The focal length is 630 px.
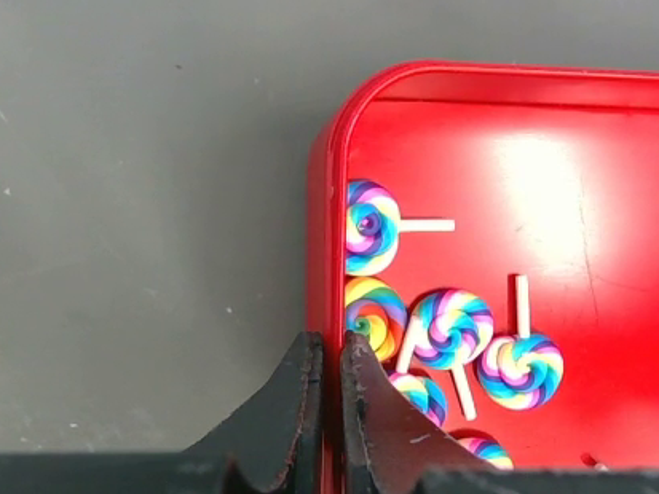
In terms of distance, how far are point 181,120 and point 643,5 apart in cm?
16.0

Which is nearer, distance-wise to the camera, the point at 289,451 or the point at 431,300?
the point at 289,451

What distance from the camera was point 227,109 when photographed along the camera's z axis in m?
0.191

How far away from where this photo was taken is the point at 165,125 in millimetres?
188

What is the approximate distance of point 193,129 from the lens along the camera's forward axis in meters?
0.190

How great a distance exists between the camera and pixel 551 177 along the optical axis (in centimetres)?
19.7

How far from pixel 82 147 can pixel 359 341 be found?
105 mm

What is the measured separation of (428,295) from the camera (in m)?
0.191

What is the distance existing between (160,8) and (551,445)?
0.183 metres

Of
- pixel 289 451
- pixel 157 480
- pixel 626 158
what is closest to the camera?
pixel 157 480

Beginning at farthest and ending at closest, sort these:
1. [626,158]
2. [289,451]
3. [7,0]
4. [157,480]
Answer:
[626,158] > [7,0] > [289,451] > [157,480]

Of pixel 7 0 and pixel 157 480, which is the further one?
pixel 7 0

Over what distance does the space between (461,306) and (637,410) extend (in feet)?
0.239

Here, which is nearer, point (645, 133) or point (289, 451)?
point (289, 451)

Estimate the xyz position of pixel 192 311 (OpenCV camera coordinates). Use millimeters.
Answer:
(-42, 20, 190)

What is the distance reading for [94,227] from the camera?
0.607 feet

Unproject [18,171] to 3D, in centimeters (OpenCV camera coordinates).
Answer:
(-9.1, -2.2, 18.2)

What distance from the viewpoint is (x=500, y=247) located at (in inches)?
7.72

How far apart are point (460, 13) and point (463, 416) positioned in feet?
0.423

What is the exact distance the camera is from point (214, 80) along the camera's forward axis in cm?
19.1

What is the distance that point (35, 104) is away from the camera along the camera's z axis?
0.182 meters

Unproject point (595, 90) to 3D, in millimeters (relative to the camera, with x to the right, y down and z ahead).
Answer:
(76, -45, 179)

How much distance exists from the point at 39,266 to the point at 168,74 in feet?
0.226
